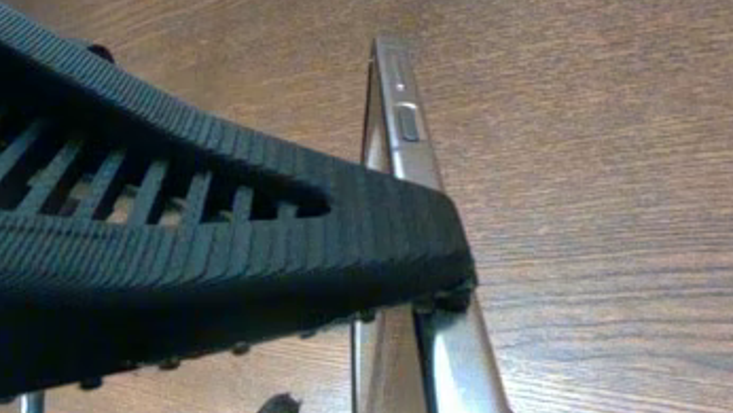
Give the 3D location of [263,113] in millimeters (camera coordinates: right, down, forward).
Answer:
(-53, -49, 360)

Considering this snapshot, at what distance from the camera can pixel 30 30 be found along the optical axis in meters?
0.081

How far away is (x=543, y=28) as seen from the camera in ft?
0.808

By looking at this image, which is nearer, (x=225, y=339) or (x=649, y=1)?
(x=225, y=339)

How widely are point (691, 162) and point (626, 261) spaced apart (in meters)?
0.041

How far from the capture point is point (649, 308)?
231 mm

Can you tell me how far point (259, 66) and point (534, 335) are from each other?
19.5cm

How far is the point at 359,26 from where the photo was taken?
1.009ft

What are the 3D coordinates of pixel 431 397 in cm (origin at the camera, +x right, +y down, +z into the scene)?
(0.6, 1.8, 6.7)

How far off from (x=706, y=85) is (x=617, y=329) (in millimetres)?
88

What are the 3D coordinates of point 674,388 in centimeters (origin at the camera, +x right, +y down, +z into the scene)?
(10.3, 6.1, 22.8)

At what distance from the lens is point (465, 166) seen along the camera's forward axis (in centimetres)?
27.6

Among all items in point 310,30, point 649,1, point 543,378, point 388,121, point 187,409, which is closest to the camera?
point 388,121

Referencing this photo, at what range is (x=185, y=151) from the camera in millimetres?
76

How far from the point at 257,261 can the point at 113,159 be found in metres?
0.027

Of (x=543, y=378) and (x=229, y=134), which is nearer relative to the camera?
(x=229, y=134)

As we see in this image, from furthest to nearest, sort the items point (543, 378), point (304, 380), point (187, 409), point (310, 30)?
1. point (187, 409)
2. point (304, 380)
3. point (310, 30)
4. point (543, 378)

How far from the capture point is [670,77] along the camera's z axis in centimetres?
21.8

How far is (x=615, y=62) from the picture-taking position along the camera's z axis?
23.0 cm

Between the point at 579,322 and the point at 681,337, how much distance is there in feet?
0.118

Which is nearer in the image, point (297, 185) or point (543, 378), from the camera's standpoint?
point (297, 185)

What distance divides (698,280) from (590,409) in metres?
0.064

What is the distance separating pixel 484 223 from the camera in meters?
0.273
